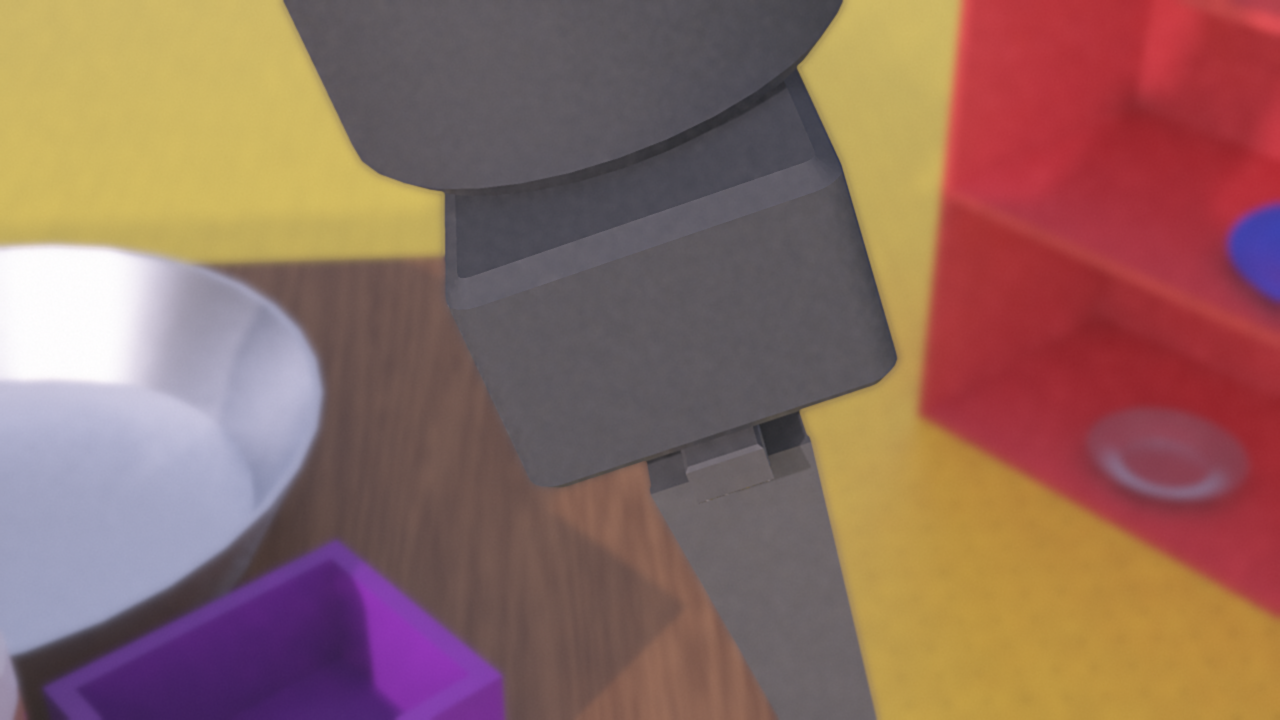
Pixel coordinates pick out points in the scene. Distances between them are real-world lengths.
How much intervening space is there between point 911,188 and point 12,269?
5.543 ft

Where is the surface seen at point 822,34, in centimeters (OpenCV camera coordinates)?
(2.2, -4.0, 20.6)

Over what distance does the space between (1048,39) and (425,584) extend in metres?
1.23

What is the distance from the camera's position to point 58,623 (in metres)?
0.52

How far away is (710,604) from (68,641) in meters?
0.19

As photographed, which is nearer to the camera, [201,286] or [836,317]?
[836,317]

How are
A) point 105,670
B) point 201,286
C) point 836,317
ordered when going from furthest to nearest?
point 201,286, point 105,670, point 836,317

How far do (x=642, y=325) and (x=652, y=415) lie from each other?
13 mm

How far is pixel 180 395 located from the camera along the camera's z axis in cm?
61.9

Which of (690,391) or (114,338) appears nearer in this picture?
(690,391)

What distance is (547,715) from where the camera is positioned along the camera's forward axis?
0.49 m

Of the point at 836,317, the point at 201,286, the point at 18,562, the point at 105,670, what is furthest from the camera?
the point at 201,286

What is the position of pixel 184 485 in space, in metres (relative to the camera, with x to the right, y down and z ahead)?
(-0.156, 0.043, 0.575)

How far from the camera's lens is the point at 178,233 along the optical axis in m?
2.10

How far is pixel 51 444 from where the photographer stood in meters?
0.59

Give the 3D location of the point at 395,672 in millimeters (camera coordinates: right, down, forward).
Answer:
(-70, 89, 479)

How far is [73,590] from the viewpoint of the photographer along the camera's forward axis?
52.8 centimetres

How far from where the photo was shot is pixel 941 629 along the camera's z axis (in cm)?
147.4

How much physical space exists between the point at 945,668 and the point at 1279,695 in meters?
0.28

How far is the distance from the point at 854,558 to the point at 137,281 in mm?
1030

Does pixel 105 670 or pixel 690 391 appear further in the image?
pixel 105 670

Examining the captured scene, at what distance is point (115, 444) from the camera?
595 mm

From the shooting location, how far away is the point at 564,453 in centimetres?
20.4
